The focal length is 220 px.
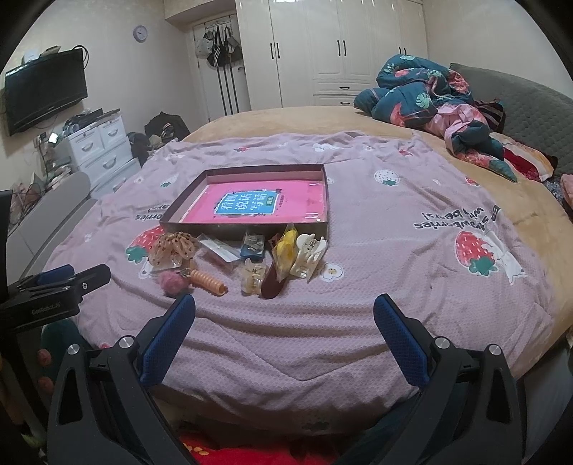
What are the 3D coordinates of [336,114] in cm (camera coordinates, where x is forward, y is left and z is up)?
(123.1, -33.3, 76.8)

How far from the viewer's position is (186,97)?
2.528 meters

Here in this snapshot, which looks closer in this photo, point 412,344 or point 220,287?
point 412,344

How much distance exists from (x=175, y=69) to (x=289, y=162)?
3025mm

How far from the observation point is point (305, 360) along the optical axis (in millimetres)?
198

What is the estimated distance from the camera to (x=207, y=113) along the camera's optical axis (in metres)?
3.020

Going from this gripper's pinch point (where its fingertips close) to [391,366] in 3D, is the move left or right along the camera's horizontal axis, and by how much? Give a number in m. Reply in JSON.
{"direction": "right", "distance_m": 0.112}

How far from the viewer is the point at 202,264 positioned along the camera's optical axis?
0.319m

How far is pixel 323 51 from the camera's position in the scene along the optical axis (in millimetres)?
1900

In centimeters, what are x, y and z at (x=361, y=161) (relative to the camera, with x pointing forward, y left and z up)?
(54.4, -20.7, 19.7)

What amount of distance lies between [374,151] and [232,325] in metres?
0.629

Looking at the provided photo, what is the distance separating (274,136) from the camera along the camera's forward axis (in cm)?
75.3

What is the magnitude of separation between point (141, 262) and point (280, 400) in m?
0.315

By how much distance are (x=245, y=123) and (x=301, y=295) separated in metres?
1.195

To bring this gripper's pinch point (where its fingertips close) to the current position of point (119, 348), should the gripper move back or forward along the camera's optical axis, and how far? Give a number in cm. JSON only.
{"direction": "back", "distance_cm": 7.1}

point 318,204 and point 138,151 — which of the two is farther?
point 138,151

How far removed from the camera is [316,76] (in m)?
2.127

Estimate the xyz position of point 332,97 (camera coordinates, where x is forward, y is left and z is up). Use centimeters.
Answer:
(229.0, -59.5, 169.4)

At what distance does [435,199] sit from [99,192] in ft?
5.644

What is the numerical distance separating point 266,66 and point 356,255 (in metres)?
2.746

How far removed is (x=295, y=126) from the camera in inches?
39.64

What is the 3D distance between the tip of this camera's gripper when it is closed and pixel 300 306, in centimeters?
12.7

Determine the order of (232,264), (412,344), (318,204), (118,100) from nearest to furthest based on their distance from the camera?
(412,344), (232,264), (318,204), (118,100)

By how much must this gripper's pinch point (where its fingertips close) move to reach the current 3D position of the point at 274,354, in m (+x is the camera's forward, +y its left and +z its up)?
(0.080, 0.012, -0.091)

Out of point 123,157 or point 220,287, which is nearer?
point 220,287

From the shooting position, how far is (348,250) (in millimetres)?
317

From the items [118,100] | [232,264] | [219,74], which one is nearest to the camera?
[232,264]
